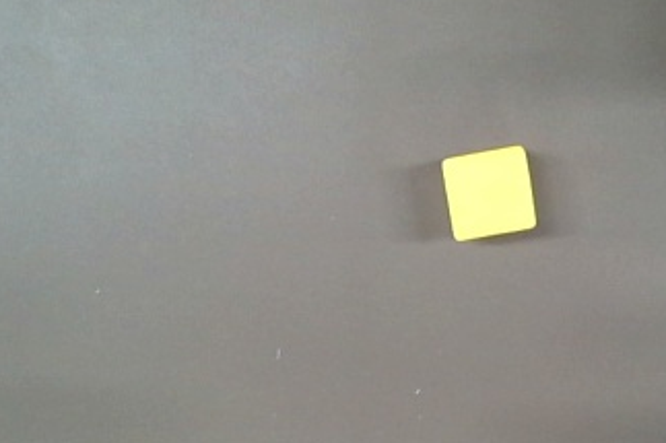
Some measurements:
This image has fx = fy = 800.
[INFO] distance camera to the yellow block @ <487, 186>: 47.5 cm
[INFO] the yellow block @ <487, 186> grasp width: 5.0 cm
